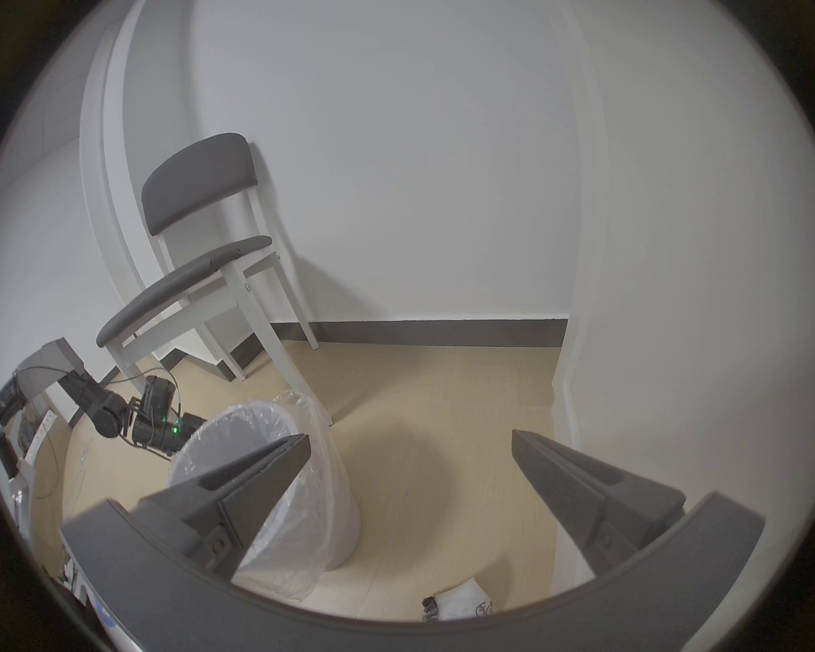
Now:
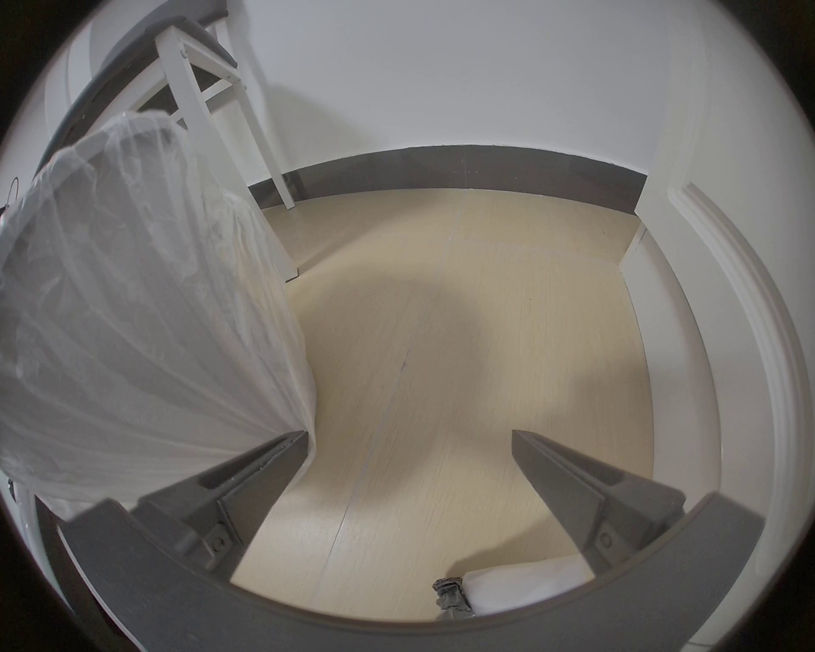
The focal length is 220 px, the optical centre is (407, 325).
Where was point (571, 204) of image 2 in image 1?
[525, 352]
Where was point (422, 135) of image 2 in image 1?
[413, 312]
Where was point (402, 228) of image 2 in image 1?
[402, 389]
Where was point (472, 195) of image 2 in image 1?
[451, 354]
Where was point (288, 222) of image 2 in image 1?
[317, 365]
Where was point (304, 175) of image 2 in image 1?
[326, 325]
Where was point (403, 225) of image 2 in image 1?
[403, 386]
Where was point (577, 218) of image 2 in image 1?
[527, 368]
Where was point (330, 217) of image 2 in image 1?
[349, 370]
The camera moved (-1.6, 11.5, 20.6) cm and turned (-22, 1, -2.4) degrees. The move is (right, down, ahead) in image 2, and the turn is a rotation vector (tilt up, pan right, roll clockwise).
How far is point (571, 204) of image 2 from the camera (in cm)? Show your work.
Same point in image 1: (525, 352)
Lens distortion: too large to triangulate
Estimated depth ≈ 34.4 cm
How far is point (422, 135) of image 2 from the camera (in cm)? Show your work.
Same point in image 1: (413, 312)
Lens distortion: too large to triangulate
Estimated depth ≈ 35.7 cm
